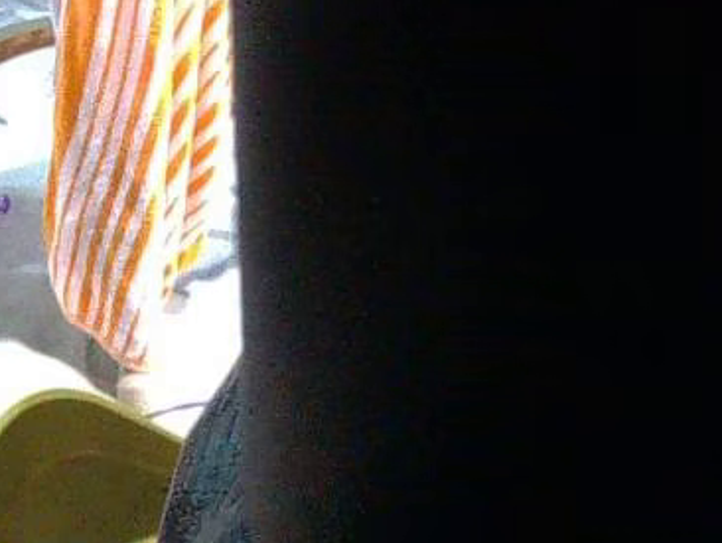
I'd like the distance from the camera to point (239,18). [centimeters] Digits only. 5.0
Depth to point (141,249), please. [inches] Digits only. 39.7
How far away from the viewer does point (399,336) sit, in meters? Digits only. 0.055
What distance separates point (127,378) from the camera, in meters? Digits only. 1.106
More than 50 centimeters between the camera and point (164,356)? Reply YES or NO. YES
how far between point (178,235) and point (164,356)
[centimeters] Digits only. 18.8
